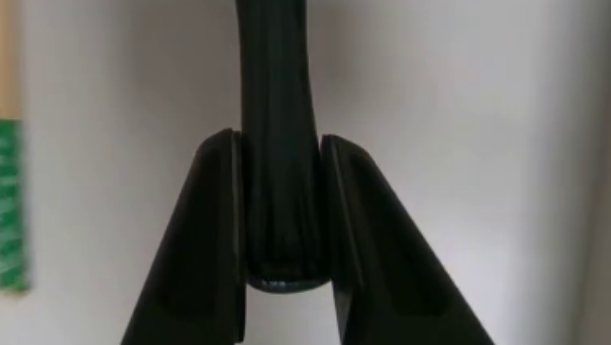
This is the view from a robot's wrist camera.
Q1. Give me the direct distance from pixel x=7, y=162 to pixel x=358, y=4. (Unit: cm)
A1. 16.0 cm

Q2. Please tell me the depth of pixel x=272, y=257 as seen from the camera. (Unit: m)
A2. 0.118 m

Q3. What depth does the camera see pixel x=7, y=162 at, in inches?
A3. 8.2 in

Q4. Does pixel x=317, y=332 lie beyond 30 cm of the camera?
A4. no

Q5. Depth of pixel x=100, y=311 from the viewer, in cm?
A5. 21.9 cm

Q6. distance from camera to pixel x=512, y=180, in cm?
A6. 23.8 cm

